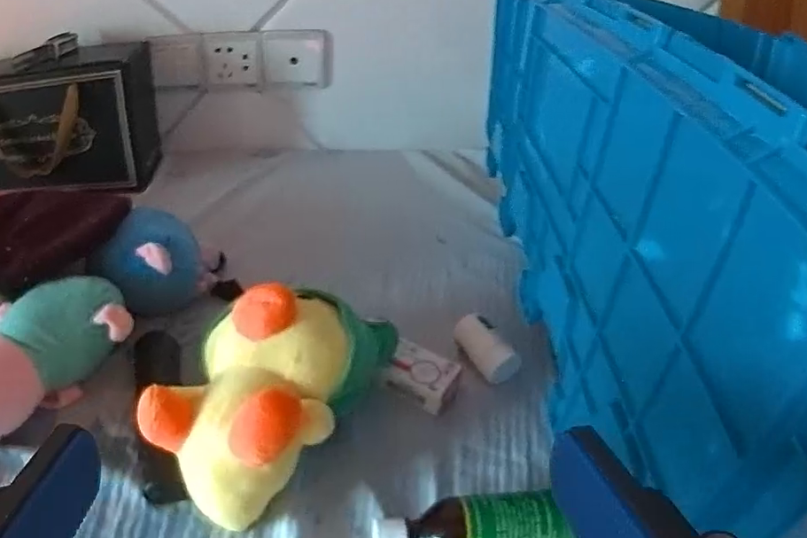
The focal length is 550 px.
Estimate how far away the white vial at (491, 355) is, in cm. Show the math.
Actual size ~ 6.4 cm
Edges: (457, 321), (512, 376)
Size in pixels = sqrt((512 - 457)**2 + (376 - 321)**2) = 78 px
Depth = focal length * actual size / size in pixels = 550 * 6.4 / 78 = 45.1 cm
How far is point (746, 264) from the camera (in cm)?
13.1
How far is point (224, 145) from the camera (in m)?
0.754
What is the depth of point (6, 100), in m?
0.564
